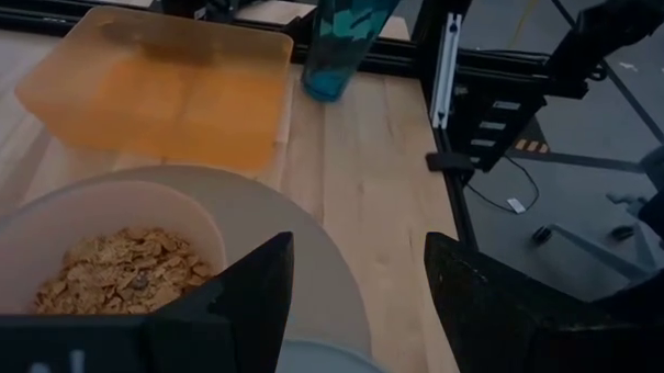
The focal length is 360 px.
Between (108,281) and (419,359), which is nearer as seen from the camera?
(108,281)

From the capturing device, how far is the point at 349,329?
1.043ft

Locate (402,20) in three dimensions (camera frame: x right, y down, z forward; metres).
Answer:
(0.137, -0.323, 0.690)

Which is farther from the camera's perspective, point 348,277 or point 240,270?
point 348,277

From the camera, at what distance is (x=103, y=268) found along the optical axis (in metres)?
0.281

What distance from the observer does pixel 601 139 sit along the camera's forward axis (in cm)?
208.2

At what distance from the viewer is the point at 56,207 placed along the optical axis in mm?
288

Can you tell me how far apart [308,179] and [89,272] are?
23.1 centimetres

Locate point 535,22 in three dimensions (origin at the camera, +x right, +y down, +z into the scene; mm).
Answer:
(1681, -1357, 2923)

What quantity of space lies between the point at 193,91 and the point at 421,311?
1.304 ft

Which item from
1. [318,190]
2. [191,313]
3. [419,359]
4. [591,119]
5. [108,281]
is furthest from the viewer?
[591,119]

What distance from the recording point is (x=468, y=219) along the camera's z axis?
1.362 ft

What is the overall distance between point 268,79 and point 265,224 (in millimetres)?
241

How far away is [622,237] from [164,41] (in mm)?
1937

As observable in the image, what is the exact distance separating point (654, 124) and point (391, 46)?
8.491ft

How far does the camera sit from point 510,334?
6.6cm

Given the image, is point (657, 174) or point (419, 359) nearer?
point (419, 359)

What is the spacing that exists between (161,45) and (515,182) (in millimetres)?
1711

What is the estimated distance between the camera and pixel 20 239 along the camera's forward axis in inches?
10.57

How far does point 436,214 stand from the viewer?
1.361 ft

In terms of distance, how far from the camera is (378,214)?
0.403 metres

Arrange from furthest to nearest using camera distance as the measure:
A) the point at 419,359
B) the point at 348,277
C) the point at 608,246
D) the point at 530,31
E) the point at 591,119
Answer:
the point at 530,31
the point at 591,119
the point at 608,246
the point at 348,277
the point at 419,359

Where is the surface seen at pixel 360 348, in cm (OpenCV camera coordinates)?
(2.5, 14.2, 30.9)
